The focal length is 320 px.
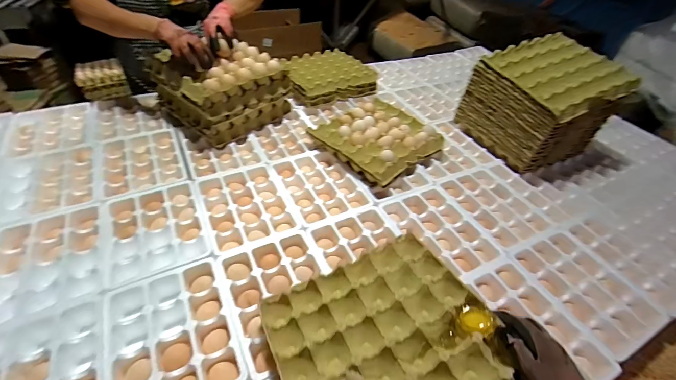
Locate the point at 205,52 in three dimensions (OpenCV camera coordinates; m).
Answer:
(-0.331, -0.342, 0.791)

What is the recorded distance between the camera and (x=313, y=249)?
2.139 feet

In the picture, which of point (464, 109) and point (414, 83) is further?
point (414, 83)

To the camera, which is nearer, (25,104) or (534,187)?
(534,187)

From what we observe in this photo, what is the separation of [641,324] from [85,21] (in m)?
1.474

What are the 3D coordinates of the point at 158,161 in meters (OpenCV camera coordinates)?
(-0.468, -0.074, 0.824)

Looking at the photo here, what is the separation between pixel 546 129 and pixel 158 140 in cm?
103.1

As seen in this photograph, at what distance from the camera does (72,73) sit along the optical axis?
210.5cm

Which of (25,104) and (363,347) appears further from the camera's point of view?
(25,104)

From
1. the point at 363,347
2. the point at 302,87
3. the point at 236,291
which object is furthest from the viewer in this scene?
the point at 302,87

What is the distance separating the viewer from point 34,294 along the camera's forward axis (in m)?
0.551

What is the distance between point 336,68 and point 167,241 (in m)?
0.803

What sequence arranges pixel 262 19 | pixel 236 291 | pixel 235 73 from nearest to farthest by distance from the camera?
pixel 236 291
pixel 235 73
pixel 262 19

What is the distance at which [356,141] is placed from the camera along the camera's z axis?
2.860 ft

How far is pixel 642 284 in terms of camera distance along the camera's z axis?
2.357ft

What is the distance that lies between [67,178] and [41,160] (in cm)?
12.7

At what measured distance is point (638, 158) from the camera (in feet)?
3.359

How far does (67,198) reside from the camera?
707 mm

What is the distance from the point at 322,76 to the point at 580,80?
74.0 cm

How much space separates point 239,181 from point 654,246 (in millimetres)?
1036

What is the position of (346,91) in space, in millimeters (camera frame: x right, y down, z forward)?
(30, -349, 1118)

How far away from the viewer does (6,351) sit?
1.591 ft

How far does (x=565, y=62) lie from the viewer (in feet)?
2.870
